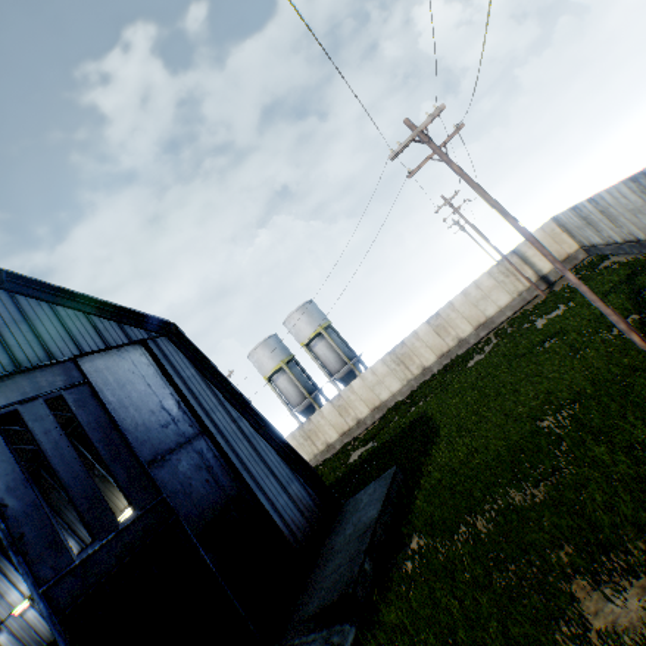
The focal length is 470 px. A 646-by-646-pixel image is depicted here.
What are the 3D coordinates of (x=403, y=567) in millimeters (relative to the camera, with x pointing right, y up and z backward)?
(2083, -6564, -14132)

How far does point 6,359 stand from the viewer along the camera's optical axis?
1355 centimetres

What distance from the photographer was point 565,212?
98.9 feet

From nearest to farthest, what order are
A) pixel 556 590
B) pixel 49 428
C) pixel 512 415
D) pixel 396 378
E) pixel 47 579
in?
pixel 556 590, pixel 47 579, pixel 49 428, pixel 512 415, pixel 396 378

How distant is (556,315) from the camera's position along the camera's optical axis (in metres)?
26.5

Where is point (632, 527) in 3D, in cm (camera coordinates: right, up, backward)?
(500, -328, -881)

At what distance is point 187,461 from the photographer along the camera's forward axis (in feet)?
55.4

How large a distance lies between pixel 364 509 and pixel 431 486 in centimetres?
335

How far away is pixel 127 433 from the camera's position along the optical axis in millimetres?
15494

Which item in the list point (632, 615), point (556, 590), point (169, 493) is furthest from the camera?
point (169, 493)

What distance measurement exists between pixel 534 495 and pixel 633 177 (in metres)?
12.2

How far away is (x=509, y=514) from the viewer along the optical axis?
11.8 m

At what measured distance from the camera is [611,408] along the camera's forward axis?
1254 centimetres

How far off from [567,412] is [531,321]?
16.7 m

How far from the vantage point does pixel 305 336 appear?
4883cm

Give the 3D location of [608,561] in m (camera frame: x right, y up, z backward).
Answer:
(4.42, -3.68, -8.48)

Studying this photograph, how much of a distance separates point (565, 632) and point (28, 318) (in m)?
16.0

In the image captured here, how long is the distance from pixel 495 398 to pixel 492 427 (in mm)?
2588

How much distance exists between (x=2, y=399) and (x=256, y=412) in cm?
1103

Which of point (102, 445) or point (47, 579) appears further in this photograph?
point (102, 445)

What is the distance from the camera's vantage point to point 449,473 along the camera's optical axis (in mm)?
17353

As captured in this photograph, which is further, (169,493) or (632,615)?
(169,493)
